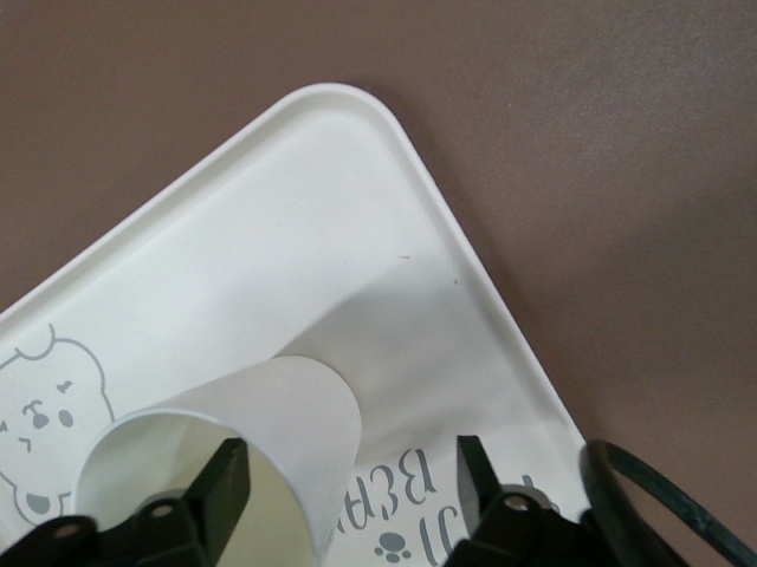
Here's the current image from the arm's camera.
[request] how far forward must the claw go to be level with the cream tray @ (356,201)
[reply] approx. 0.030 m
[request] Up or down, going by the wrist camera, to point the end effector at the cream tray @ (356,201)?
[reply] up
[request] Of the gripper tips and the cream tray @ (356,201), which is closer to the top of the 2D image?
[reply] the cream tray @ (356,201)
